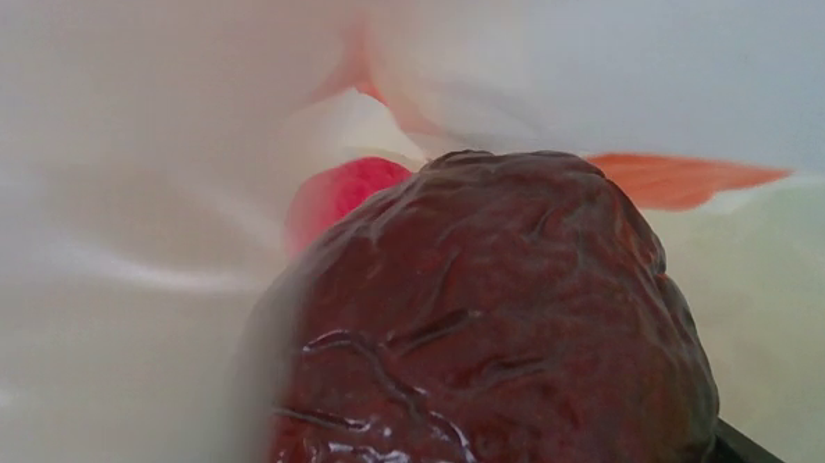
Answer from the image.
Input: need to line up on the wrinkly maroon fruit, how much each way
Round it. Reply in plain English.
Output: Needs 0 cm to the right and 2 cm up to point at the wrinkly maroon fruit.
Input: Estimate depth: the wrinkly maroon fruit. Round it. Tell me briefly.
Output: 7 cm.
